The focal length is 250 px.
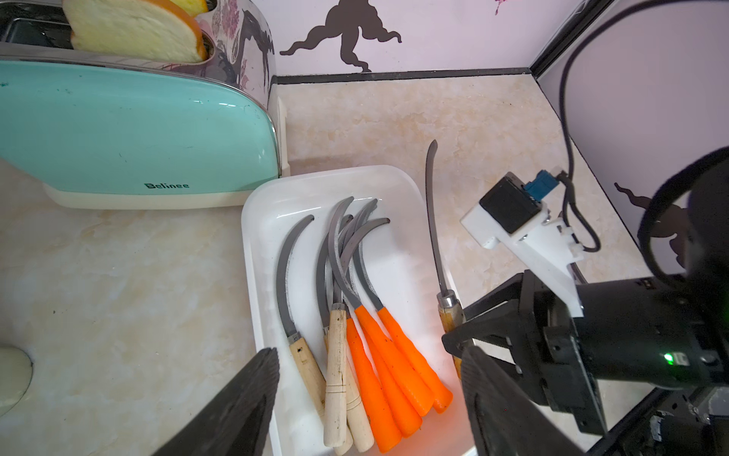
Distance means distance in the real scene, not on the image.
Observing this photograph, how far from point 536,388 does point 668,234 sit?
723 mm

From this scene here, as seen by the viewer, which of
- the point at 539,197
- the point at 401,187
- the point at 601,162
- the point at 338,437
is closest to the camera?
the point at 539,197

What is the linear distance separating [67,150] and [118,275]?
14.6 cm

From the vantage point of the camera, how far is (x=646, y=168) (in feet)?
1.979

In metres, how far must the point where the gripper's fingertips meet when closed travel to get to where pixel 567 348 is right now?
0.126

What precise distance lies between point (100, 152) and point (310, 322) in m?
0.277

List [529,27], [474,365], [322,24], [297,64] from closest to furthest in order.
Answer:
[474,365] < [322,24] < [297,64] < [529,27]

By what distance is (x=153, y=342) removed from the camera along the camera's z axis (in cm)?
29.4

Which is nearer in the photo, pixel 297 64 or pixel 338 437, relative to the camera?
pixel 338 437

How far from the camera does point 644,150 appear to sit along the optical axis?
599 millimetres

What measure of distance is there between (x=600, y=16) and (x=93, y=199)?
1048 mm

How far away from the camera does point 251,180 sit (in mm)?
329

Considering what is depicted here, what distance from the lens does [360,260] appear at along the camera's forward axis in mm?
387

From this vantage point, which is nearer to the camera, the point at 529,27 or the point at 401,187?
the point at 401,187

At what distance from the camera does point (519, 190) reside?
169 millimetres

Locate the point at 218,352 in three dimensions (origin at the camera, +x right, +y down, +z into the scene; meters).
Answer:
(-0.179, 0.152, 0.307)

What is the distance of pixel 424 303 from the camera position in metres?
0.393

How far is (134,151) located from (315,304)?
253 mm

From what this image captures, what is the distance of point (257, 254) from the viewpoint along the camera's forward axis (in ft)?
1.038

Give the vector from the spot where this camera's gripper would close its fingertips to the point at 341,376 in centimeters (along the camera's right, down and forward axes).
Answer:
(-2.9, 11.6, 19.2)

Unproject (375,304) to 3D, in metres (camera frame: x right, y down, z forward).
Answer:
(0.013, 0.118, 0.369)

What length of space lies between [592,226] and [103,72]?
80.6 cm

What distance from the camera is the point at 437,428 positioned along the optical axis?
0.322 meters

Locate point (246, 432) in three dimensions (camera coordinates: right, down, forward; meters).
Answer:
(-0.037, 0.062, 0.079)

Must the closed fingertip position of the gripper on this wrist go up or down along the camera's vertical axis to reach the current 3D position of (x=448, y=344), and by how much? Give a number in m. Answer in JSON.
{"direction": "down", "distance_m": 0.054}

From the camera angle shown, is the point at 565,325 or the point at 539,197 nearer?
the point at 565,325

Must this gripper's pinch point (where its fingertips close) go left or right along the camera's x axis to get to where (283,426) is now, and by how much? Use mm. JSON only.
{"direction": "left", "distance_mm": 91}
